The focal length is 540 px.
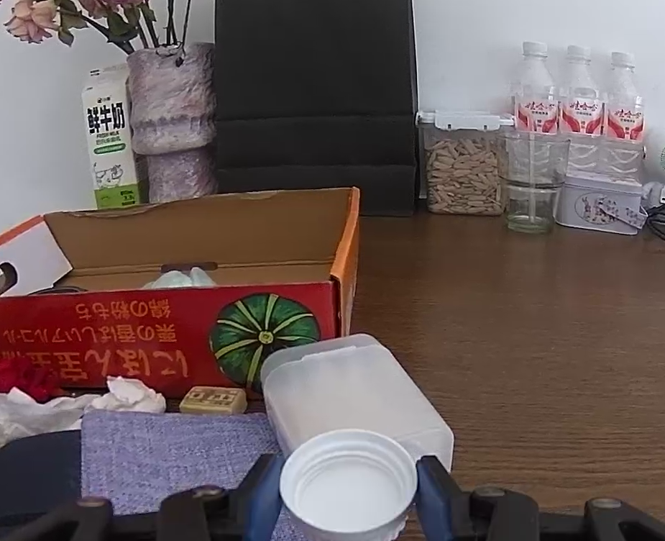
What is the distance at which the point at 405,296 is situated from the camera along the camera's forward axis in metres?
0.423

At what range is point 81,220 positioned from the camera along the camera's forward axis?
50.2 cm

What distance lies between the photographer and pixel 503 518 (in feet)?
0.262

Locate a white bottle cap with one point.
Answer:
(348,486)

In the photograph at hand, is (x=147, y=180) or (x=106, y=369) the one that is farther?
(x=147, y=180)

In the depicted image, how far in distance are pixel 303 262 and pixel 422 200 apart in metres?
0.265

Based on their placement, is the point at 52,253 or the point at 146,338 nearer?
the point at 146,338

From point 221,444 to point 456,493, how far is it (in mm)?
157

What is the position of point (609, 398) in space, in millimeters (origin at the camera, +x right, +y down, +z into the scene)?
(160, 70, 272)

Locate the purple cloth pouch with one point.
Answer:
[182, 455]

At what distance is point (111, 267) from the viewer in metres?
0.519

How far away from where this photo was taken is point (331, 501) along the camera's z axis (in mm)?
114

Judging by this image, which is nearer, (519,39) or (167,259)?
(167,259)

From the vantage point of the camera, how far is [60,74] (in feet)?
2.661

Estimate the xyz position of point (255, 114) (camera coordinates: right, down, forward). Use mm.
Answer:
(-98, -202, 662)

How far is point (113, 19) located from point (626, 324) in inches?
28.04

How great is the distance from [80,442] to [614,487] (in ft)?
0.815

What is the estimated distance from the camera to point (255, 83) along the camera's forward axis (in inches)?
25.60

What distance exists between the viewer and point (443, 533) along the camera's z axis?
9.0 cm
